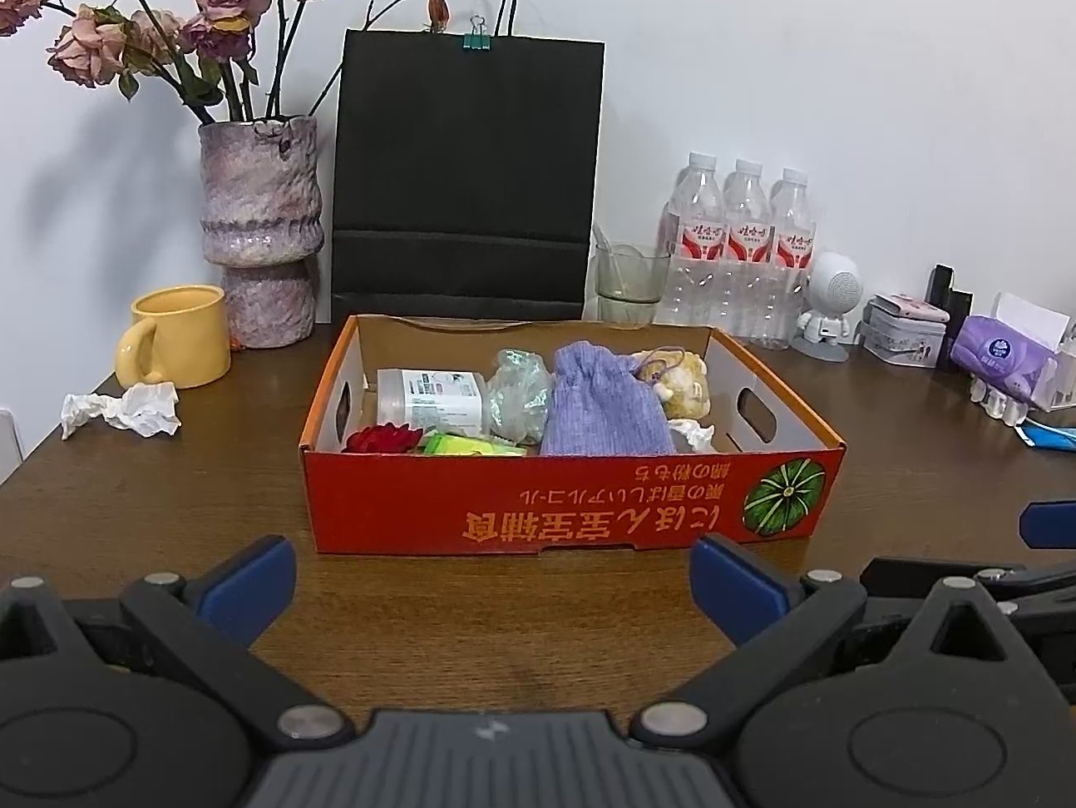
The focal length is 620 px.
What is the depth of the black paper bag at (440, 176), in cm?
59.9
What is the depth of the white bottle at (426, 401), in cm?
45.0
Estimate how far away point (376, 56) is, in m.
0.53
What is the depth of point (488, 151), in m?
0.56
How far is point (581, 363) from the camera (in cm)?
46.3
